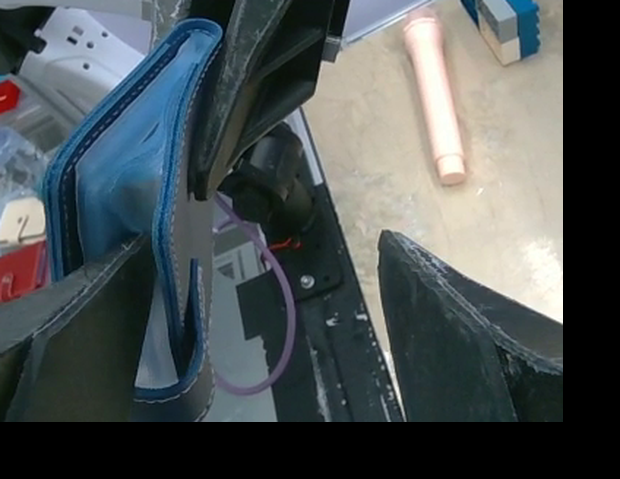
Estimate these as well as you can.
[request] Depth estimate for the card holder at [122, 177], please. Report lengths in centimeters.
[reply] 12
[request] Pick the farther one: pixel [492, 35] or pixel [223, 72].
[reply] pixel [492, 35]
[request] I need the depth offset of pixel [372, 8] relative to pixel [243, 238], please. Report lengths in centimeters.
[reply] 13
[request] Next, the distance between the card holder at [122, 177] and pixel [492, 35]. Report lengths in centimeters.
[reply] 59
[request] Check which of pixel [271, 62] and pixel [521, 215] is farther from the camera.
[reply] pixel [521, 215]
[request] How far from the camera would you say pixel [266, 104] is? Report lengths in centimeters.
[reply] 20
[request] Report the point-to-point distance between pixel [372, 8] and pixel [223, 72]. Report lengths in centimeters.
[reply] 69
